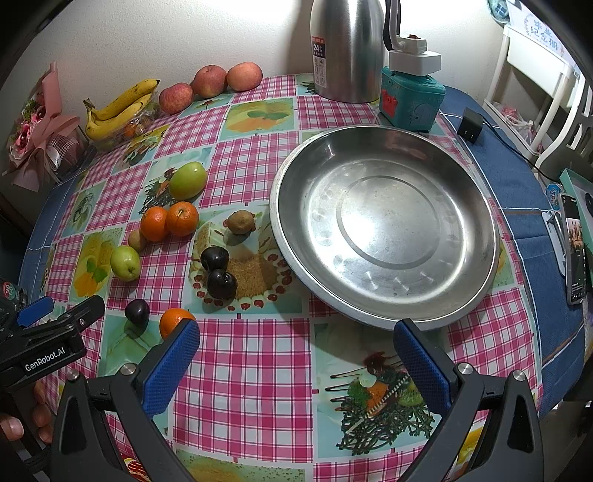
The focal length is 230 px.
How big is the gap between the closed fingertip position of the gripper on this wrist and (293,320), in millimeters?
60

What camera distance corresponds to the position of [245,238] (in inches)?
8.86

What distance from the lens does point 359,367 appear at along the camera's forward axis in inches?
6.27

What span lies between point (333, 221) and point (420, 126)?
225 millimetres

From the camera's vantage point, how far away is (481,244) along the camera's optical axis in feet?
0.57

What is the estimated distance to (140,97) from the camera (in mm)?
333

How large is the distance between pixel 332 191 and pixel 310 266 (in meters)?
0.10

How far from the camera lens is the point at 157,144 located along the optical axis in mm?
327

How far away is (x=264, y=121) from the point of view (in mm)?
308

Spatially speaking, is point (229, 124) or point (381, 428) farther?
point (229, 124)

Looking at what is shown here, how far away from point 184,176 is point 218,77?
30.6 centimetres

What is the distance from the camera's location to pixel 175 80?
14.53 inches

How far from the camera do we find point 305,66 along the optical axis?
380 mm

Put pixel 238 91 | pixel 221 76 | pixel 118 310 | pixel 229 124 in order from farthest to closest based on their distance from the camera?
pixel 238 91
pixel 221 76
pixel 229 124
pixel 118 310

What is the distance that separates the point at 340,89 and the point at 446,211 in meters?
0.26

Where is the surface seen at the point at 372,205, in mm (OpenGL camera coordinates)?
(81, 52, -226)

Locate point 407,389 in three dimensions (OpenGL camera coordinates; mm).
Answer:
(90, -108, -143)

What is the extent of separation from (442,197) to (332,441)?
27.3cm

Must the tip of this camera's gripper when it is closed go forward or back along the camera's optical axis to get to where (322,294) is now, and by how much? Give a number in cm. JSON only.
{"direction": "forward", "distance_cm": 3.0}

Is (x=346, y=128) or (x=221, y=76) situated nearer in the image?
(x=346, y=128)

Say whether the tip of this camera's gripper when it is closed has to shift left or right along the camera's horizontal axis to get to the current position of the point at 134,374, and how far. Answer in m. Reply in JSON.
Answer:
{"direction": "left", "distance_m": 0.059}

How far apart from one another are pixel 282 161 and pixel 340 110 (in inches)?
5.95

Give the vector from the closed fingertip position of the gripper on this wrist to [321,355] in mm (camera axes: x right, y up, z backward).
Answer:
(20, -44, -39)

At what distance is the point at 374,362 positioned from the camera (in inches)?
6.29

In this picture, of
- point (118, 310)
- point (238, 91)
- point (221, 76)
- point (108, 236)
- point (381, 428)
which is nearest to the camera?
point (381, 428)

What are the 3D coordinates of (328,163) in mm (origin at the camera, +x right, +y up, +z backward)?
(38, 105, -246)

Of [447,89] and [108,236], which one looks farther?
[447,89]
